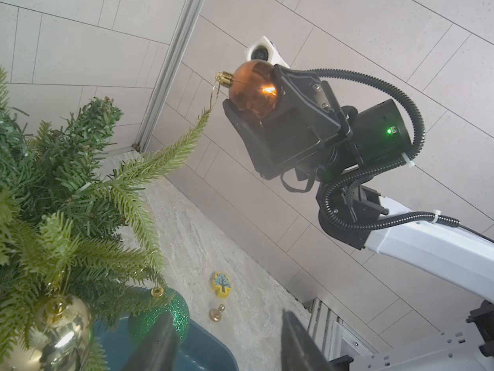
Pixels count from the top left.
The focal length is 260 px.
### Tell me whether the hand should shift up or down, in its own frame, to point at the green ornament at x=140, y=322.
Down.

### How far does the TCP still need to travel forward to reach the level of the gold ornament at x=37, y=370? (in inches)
1.2 in.

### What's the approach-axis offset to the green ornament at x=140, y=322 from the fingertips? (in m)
0.088 m.

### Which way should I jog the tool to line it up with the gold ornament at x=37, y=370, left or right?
Left.

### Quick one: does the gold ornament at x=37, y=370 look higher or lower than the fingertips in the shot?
Lower.

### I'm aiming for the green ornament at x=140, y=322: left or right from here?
Left.

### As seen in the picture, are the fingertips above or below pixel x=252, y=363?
Above.

